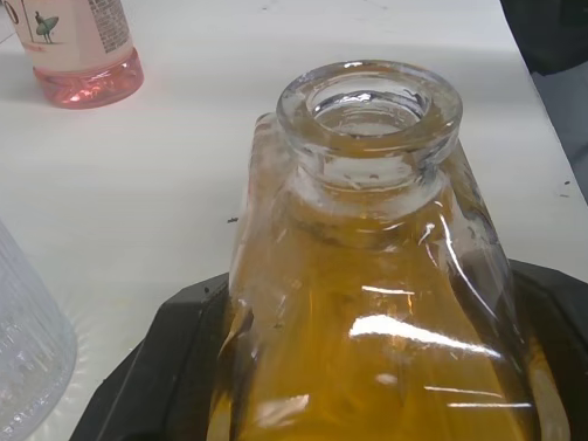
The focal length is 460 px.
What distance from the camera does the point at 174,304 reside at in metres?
0.08

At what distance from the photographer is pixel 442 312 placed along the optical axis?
7.2 cm

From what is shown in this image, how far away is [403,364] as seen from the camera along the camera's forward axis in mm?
68

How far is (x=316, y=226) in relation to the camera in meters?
0.08

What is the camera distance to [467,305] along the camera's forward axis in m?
0.07

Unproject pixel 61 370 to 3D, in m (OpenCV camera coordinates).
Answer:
(-0.077, 0.050, 0.155)

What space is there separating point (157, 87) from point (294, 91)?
248 millimetres

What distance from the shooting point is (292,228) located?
3.26 inches

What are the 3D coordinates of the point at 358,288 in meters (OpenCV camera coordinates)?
(0.010, 0.011, 0.074)

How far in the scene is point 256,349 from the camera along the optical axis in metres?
0.07

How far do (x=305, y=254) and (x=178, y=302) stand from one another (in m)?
0.03

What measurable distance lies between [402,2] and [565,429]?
412 mm

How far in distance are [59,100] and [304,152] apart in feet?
0.85

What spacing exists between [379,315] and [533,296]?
1.12 inches

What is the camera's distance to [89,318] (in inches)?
7.08

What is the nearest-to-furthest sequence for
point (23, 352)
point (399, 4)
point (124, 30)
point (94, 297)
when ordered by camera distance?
point (23, 352)
point (94, 297)
point (124, 30)
point (399, 4)

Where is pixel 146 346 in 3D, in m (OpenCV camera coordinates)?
(-0.023, 0.020, 0.073)

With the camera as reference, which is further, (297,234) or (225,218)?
(225,218)

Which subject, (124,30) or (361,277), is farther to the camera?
(124,30)

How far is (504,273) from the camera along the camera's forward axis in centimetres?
8.0

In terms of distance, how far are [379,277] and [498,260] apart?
0.02 meters

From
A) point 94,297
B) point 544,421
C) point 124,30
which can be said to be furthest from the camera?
point 124,30

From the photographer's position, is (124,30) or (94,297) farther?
(124,30)
